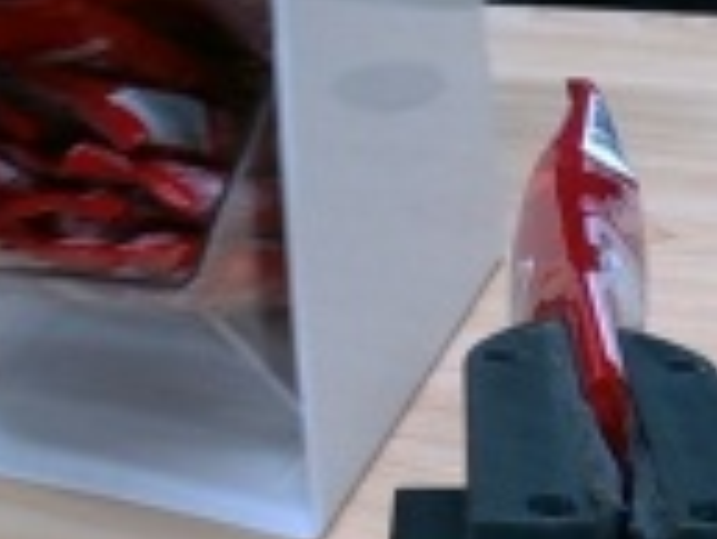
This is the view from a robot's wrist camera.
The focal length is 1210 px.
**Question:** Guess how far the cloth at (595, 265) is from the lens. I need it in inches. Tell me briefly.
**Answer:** I can't tell, because I don't see any cloth.

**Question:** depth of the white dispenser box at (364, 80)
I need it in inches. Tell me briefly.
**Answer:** The depth of the white dispenser box at (364, 80) is 10.4 inches.

